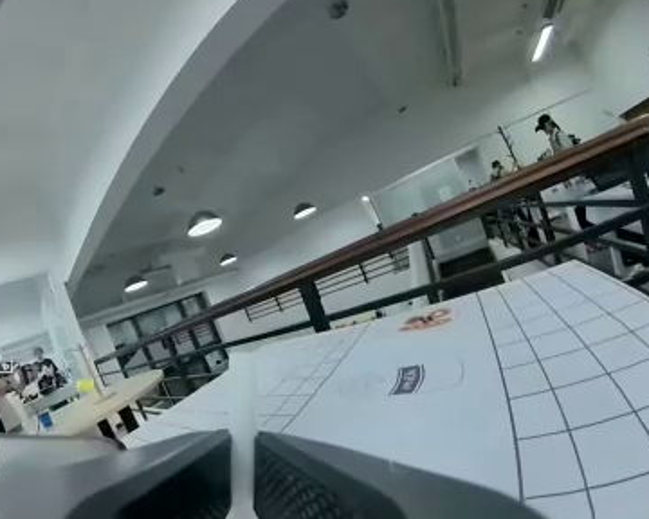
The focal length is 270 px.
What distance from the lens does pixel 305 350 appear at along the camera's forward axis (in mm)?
741

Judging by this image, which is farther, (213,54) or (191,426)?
(213,54)

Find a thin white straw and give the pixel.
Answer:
[240, 431]

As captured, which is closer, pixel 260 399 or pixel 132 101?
pixel 260 399

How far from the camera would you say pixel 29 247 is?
6.811 feet

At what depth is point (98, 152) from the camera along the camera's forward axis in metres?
1.599

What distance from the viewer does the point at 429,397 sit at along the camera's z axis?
33.7 centimetres

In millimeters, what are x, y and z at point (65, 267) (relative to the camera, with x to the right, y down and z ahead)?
(-3088, -11, 2348)

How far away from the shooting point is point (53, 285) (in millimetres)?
2230

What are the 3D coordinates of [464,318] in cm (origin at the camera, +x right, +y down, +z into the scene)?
(29.3, 11.2, 55.9)

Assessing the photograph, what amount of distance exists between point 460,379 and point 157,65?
1807 mm

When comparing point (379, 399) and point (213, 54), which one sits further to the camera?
point (213, 54)

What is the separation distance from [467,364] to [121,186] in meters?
2.164

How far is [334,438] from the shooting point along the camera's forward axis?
0.309m

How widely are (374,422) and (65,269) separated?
374.0 centimetres

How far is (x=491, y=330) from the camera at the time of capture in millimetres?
453

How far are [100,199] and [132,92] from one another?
34.54 inches

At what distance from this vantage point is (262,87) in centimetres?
284.8
